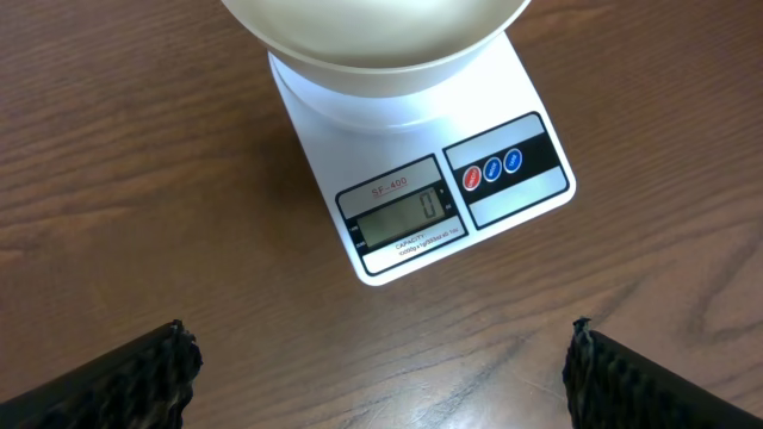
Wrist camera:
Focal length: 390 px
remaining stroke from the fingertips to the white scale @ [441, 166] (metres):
0.16
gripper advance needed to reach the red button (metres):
0.16
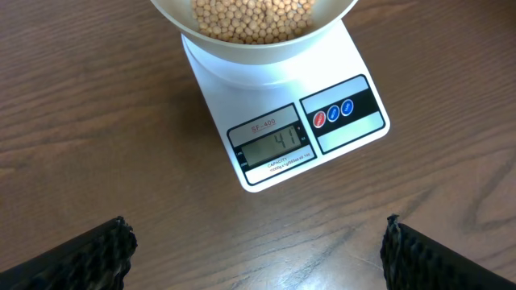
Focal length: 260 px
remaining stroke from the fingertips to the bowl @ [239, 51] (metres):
0.11
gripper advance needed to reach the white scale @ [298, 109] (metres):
0.16
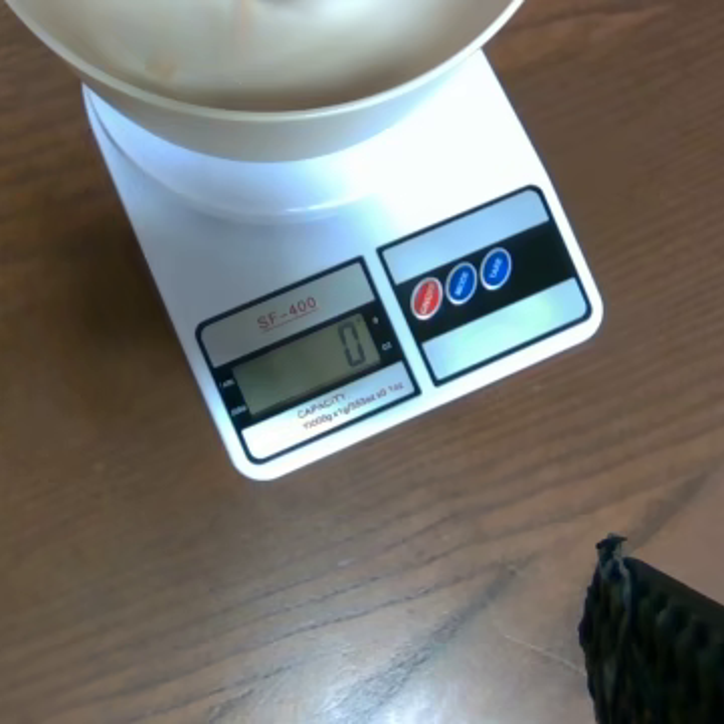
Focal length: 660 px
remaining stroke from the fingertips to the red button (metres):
0.16
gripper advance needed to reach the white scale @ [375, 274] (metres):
0.16
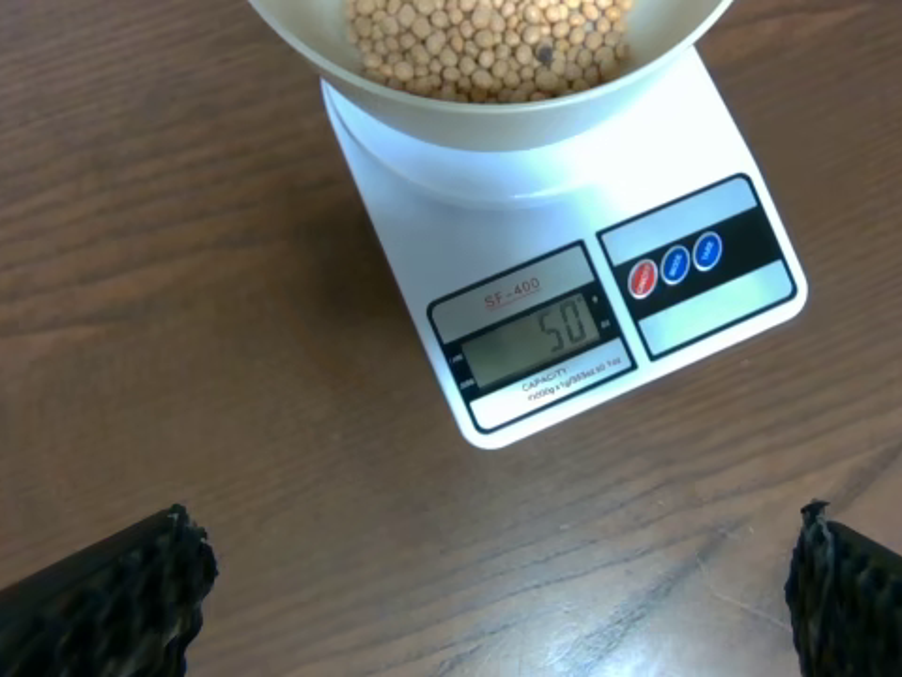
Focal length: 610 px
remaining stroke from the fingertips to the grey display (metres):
0.15
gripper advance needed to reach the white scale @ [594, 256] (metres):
0.16
